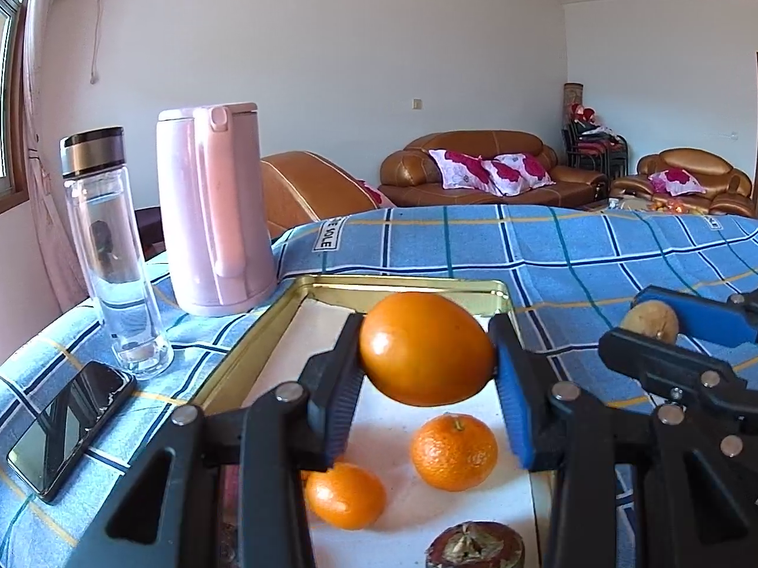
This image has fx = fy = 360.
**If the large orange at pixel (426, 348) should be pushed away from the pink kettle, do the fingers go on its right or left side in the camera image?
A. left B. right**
A

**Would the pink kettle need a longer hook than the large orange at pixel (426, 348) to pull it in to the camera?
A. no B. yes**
B

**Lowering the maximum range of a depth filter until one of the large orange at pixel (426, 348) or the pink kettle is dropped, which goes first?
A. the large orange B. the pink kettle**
B

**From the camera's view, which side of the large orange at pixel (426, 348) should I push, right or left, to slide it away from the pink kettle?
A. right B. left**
B

